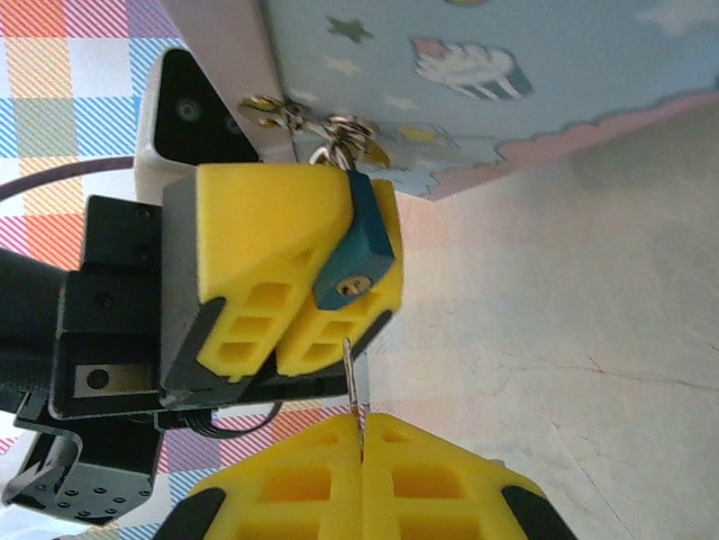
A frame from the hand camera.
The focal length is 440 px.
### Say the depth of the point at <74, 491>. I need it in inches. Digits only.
8.7

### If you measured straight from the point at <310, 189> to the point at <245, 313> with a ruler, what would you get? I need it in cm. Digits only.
3.2

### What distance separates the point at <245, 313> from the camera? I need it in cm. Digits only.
10.2

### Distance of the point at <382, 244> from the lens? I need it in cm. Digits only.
9.4

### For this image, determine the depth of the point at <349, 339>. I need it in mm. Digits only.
128

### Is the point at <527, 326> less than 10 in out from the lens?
yes

